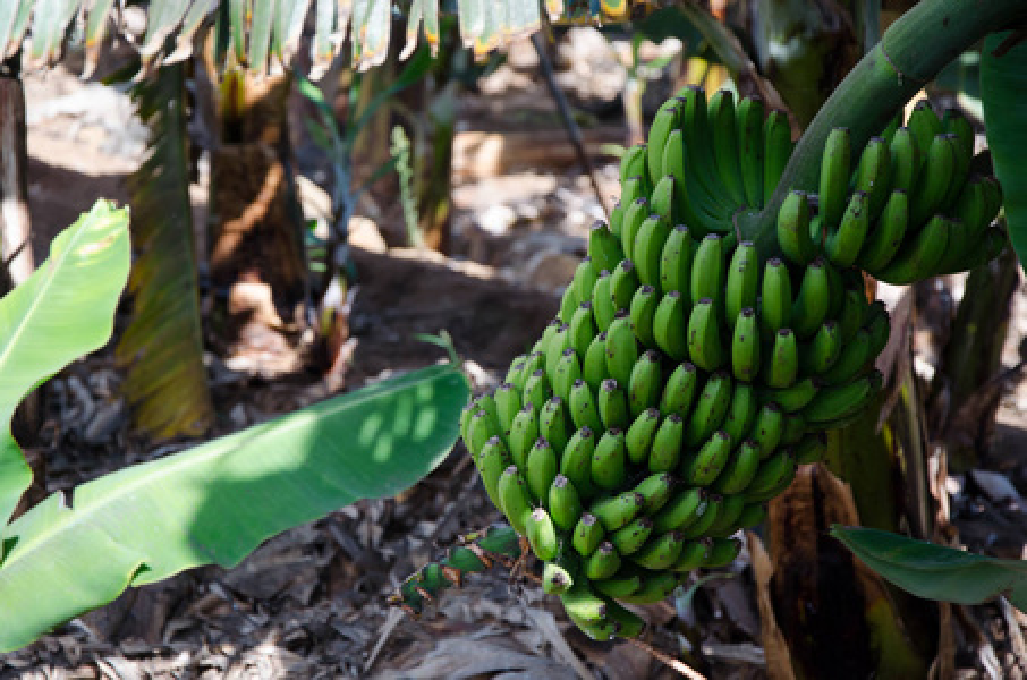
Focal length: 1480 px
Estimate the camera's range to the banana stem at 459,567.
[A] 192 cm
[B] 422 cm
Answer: [A]
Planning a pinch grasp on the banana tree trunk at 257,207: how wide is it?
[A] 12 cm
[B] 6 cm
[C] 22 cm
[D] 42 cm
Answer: [C]
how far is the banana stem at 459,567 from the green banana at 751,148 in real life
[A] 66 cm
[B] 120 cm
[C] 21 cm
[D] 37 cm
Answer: [A]
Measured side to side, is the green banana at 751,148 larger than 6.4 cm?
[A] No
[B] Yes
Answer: [A]
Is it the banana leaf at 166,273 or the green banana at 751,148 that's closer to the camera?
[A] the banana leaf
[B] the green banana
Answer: [B]
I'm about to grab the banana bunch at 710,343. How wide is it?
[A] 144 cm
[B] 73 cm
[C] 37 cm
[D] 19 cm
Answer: [C]
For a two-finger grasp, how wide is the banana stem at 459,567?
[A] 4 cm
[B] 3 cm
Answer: [A]
